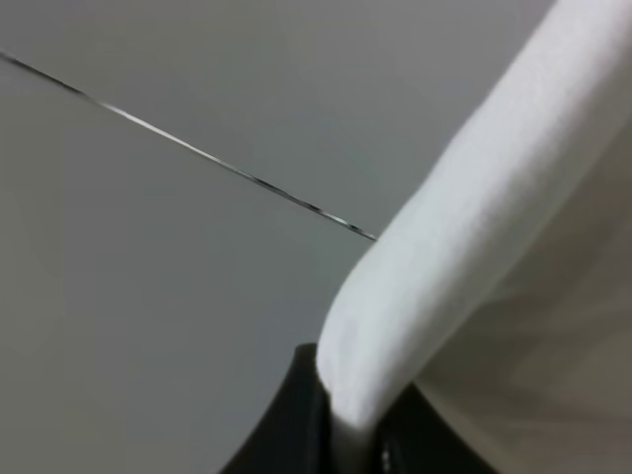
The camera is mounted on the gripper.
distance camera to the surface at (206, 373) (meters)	0.402
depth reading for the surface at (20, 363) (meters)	0.392
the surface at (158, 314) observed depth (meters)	0.409
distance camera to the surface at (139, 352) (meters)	0.403
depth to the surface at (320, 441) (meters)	0.092
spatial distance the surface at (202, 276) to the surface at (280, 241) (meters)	0.060
